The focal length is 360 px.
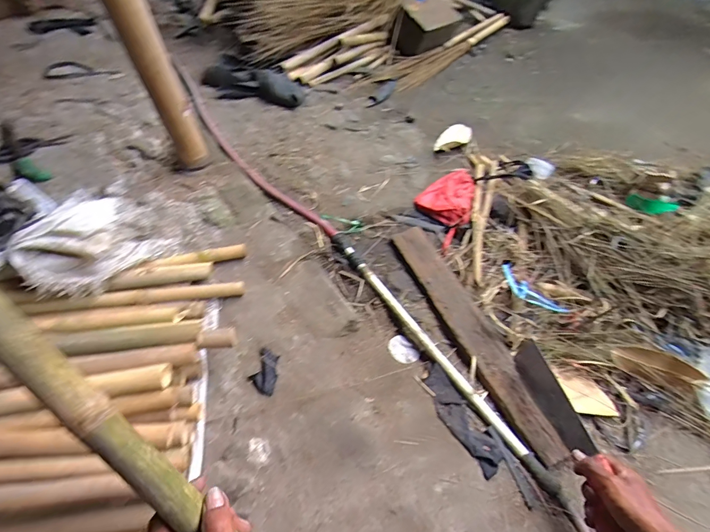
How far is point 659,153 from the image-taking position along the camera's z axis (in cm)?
136.1

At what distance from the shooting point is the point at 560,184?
3.711 ft

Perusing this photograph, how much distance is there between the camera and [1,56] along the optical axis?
1.29 meters

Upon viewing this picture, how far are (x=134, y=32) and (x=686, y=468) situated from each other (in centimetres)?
138.4

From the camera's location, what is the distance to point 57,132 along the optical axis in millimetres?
1021

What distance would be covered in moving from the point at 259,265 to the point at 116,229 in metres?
0.28

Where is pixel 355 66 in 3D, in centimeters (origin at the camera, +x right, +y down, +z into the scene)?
(0.1, -83.1, 150.0)

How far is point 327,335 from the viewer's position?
0.73 meters

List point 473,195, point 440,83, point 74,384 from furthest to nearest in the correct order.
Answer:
point 440,83, point 473,195, point 74,384

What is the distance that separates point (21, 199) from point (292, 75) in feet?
3.23

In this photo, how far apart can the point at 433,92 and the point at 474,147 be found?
1.363 feet

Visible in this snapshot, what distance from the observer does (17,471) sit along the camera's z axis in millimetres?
447

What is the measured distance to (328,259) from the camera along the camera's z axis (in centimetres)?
89.8

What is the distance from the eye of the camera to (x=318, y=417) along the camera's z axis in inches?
24.70

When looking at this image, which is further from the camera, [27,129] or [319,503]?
[27,129]

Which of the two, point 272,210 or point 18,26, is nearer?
point 272,210

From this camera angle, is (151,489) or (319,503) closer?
(151,489)

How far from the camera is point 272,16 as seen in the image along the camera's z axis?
4.421ft

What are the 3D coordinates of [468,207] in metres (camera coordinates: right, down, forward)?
(0.313, -0.161, 0.993)

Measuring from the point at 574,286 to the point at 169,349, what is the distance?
0.84 meters

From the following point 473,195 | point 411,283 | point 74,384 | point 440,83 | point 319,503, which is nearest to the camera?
point 74,384

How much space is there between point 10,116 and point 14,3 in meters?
0.76

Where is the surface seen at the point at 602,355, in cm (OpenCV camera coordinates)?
(51.1, 18.6, 74.5)
